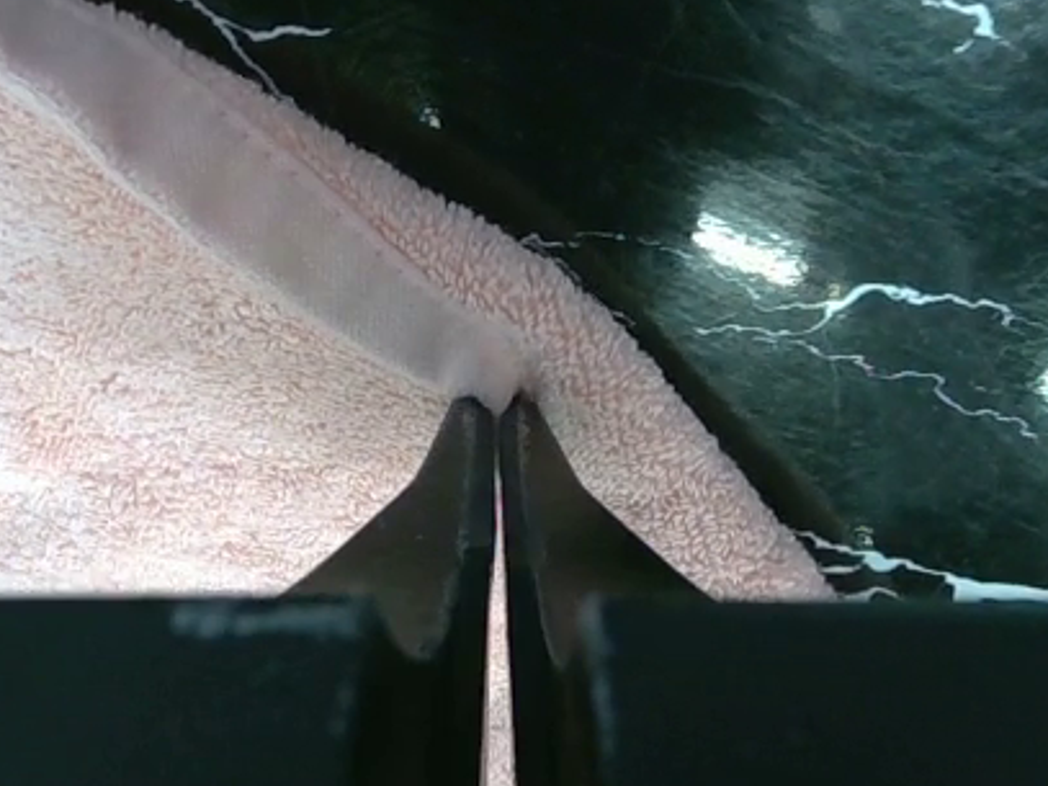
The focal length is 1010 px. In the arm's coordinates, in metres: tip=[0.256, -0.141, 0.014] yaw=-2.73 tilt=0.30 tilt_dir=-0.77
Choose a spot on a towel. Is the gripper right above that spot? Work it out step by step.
Towel: at (50, 310)
Going straight down, the gripper lands at: (501, 405)
Error right in the picture ≈ -0.067 m
Error up in the picture ≈ 0.014 m
Picture right, in the arm's axes = (cos(yaw), sin(yaw)) = (cos(-2.73), sin(-2.73)) = (-0.916, -0.400)
Picture up, in the arm's axes = (-sin(yaw), cos(yaw)) = (0.400, -0.916)
Move = error right × picture right + error up × picture up = -0.067 × (-0.916, -0.400) + 0.014 × (0.400, -0.916) = (0.067, 0.014) m
Goal = tip + move = (0.256, -0.141) + (0.067, 0.014) = (0.323, -0.127) m
Length of the move = √(0.067² + 0.014²) = 0.068 m
Lined up (within 0.02 m)? 0.068 ≥ 0.02, so no
